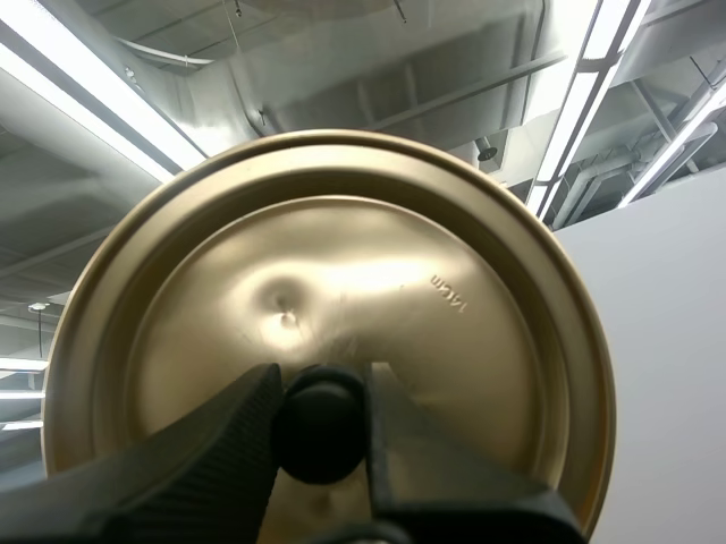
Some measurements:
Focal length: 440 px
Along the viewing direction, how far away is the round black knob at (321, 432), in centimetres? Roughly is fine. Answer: Roughly 11 centimetres.
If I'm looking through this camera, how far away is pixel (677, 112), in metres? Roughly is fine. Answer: Roughly 3.86 metres.
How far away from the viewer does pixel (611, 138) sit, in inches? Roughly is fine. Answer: Roughly 165 inches.
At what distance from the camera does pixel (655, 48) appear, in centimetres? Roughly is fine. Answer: Roughly 227 centimetres.
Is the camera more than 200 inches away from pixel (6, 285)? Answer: Nope.
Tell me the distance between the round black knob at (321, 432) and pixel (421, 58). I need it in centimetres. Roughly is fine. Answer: Roughly 210 centimetres.
